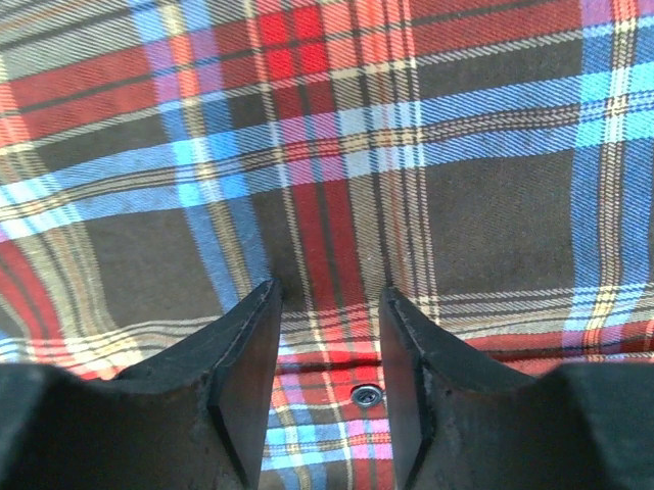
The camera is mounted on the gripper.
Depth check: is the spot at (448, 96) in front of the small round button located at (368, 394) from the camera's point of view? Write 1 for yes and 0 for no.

1

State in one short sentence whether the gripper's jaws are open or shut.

The gripper's jaws are open, with a gap between them.

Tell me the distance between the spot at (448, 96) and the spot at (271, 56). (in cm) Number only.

5.0

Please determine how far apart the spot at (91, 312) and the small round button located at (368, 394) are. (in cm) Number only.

10.8

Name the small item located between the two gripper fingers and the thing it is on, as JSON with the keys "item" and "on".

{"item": "button", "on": "plaid fabric"}

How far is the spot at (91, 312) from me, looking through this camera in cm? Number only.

16.5

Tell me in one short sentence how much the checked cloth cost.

The photo doesn't show what the cloth cost, so I can't tell.

